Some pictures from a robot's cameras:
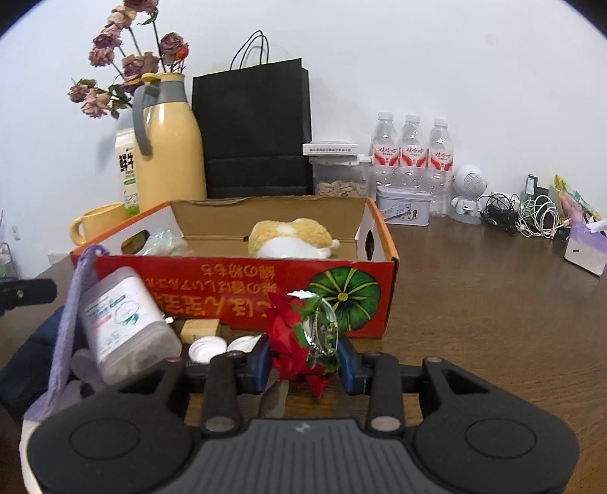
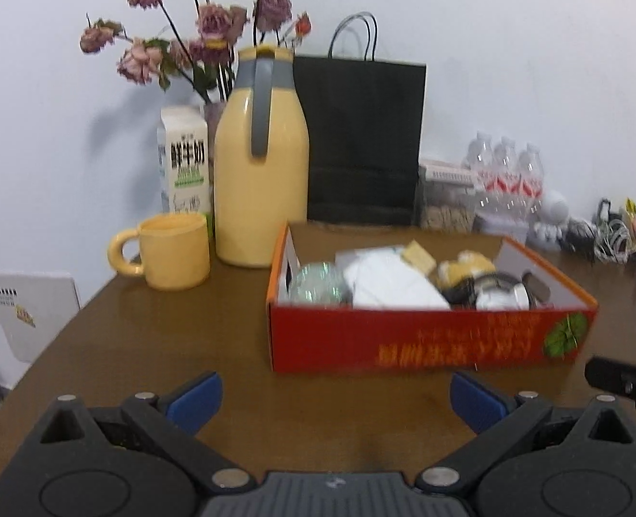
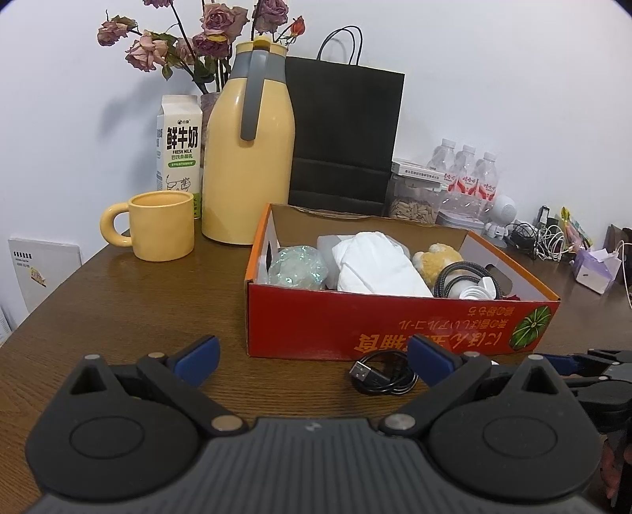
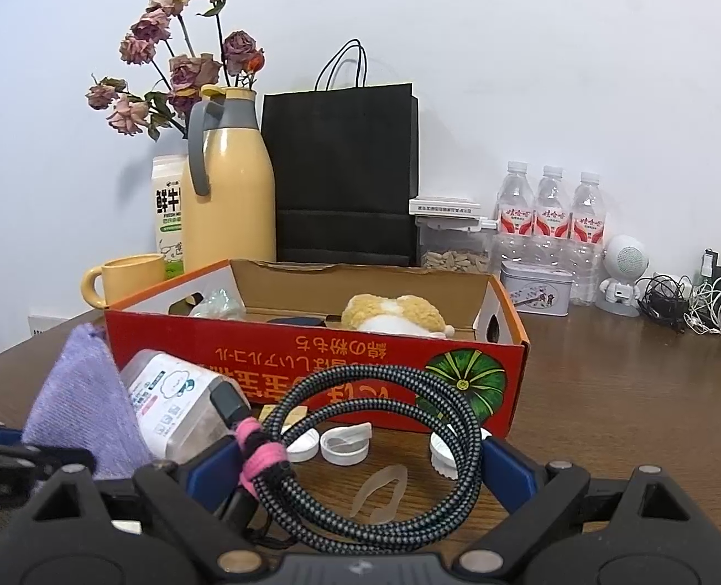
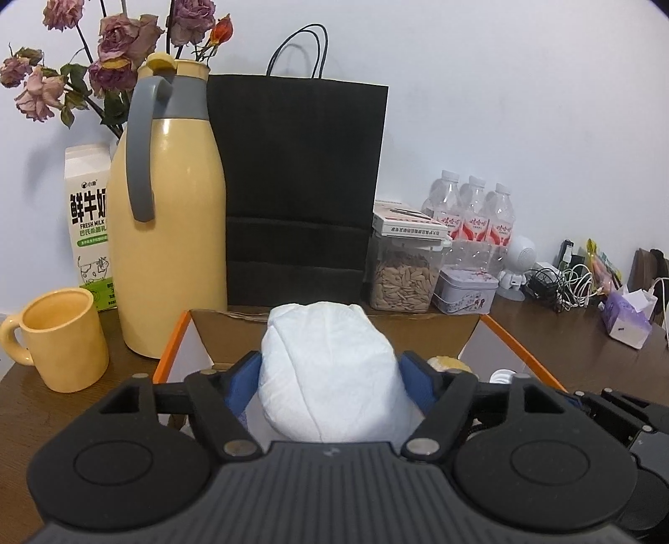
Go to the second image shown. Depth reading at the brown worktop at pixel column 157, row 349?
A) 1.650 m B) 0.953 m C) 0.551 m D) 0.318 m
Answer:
D)
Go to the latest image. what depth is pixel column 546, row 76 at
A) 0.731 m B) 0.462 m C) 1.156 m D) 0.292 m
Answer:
B)
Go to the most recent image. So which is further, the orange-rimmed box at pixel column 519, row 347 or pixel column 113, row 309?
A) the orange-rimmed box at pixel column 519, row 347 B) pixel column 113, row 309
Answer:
B)
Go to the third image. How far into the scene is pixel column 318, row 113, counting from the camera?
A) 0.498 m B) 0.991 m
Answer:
A)
